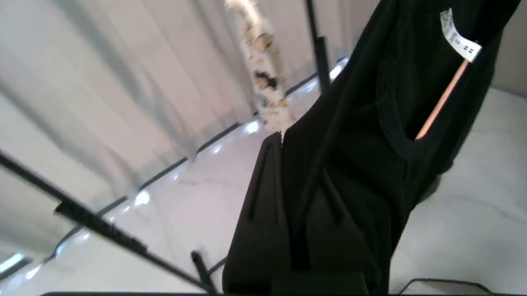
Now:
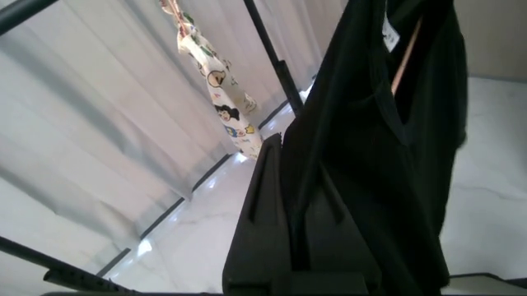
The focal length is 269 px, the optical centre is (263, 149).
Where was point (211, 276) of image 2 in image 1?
[206, 239]
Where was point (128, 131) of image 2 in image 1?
[144, 82]
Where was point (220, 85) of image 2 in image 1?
[265, 50]
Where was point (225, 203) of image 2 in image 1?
[227, 171]
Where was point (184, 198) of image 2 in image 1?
[187, 158]
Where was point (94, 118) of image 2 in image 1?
[112, 62]
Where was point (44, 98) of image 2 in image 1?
[65, 31]
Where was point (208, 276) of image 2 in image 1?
[203, 239]
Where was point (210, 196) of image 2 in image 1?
[213, 161]
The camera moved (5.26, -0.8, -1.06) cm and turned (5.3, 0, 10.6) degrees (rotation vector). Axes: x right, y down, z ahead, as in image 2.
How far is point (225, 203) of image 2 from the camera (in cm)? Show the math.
Same point in image 1: (227, 171)
Lens distortion: small
Without the rotation = (227, 171) rotated by (-5.3, 0, -10.6) degrees = (234, 203)
Parallax in x = 234 − 225 = 9 px, too small to triangulate
Depth by eye ≈ 151.0 cm
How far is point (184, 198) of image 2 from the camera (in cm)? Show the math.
Same point in image 1: (187, 158)
Lens distortion: small
Without the rotation = (187, 158) rotated by (-5.3, 0, -10.6) degrees = (192, 197)
Parallax in x = 192 − 184 = 8 px, too small to triangulate
Depth by eye ≈ 162.4 cm
